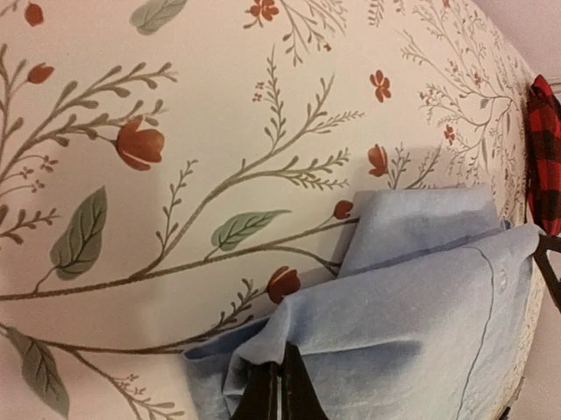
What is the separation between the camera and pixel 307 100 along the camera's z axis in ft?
0.38

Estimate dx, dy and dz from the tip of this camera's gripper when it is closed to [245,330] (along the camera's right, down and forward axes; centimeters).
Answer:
(-1.2, -0.5, 1.1)

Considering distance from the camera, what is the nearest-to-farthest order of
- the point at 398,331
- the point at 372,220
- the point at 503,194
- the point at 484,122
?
the point at 398,331 → the point at 372,220 → the point at 484,122 → the point at 503,194

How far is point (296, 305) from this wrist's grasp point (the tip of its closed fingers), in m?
0.02

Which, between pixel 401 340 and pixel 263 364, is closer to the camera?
pixel 263 364

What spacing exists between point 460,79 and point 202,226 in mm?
215

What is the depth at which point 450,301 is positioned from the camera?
11.3 cm

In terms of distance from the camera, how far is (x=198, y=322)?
9.8cm

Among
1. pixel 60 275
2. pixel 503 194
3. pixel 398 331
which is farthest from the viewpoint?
pixel 503 194

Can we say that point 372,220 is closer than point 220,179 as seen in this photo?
No

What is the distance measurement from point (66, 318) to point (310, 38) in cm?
14.3

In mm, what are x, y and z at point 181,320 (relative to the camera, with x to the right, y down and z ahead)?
(-33, 40, 95)

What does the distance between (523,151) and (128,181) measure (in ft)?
1.35

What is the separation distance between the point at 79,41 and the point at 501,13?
41.0 centimetres

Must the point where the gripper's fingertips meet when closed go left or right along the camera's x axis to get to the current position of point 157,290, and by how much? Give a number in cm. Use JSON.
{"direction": "left", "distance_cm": 4.0}

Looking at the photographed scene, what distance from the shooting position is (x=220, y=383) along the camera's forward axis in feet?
0.32

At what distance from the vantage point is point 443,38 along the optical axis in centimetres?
17.5

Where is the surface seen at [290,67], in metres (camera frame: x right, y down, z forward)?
(0.005, -0.055, 0.111)

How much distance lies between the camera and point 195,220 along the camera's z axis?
0.10m

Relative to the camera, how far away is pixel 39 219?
71mm

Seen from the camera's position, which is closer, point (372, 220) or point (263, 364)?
point (263, 364)

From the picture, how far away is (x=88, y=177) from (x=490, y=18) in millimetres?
407

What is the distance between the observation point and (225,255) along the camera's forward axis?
0.336 feet

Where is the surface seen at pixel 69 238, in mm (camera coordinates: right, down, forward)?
(-64, 10, 76)

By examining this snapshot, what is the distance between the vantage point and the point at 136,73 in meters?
0.08

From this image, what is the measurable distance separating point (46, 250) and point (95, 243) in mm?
17

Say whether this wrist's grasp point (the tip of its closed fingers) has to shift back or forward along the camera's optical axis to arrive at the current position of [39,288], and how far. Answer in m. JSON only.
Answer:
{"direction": "back", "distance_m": 0.023}
